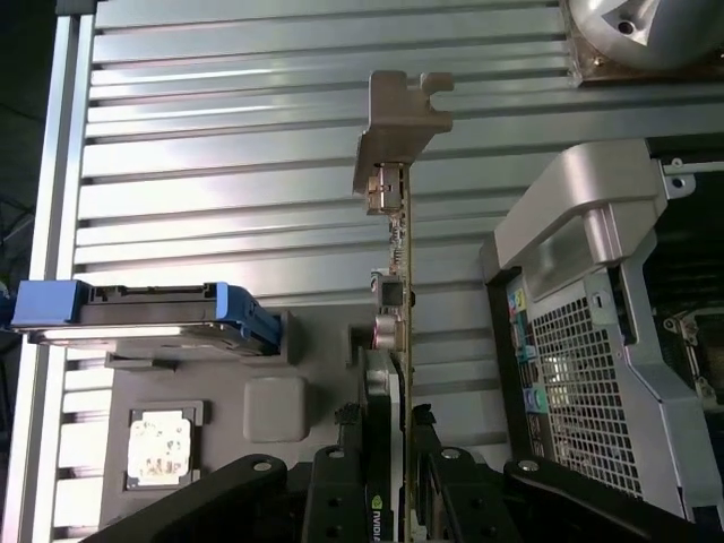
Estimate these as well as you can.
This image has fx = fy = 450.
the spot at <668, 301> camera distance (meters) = 0.339
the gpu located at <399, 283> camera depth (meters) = 0.153
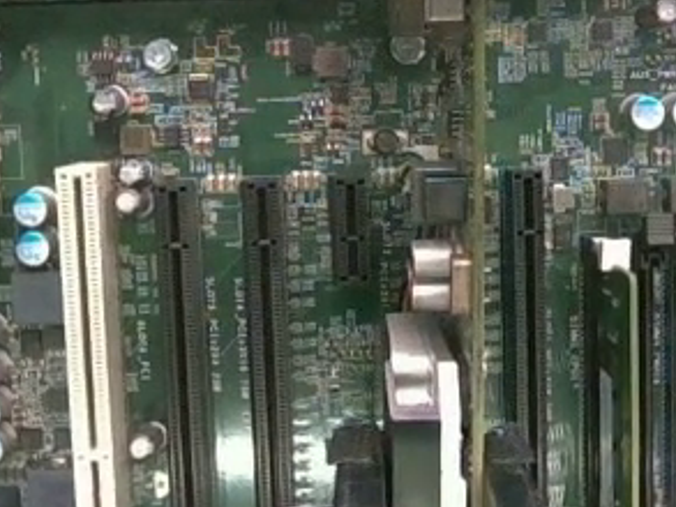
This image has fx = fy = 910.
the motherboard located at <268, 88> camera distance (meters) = 0.214
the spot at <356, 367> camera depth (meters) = 0.225
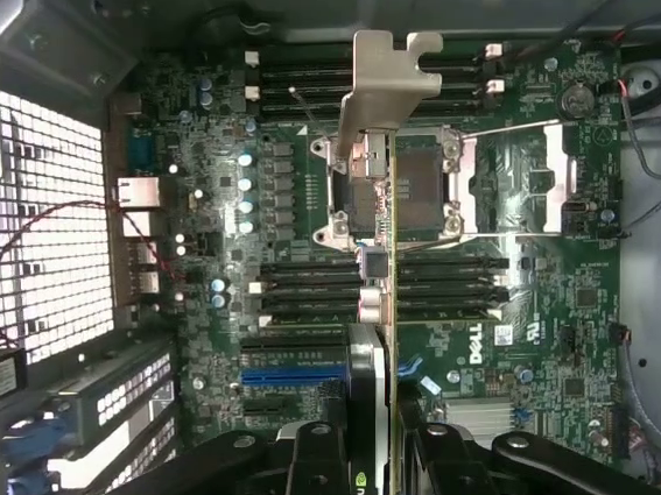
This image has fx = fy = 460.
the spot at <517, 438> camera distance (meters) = 0.101
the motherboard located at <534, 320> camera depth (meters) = 0.288
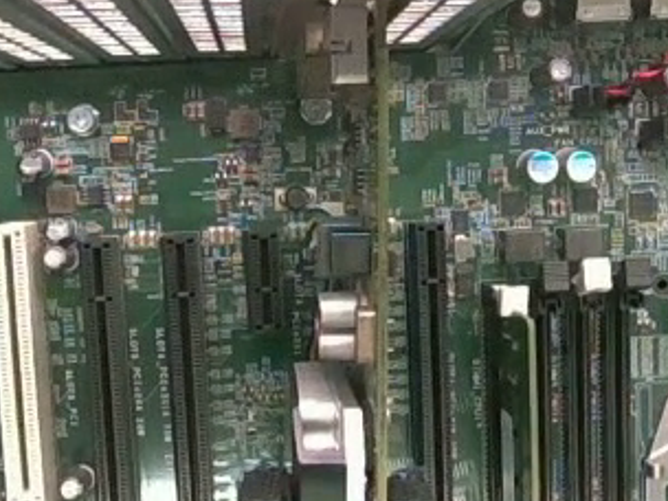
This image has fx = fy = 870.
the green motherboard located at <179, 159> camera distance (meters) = 0.216
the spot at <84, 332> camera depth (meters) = 0.217
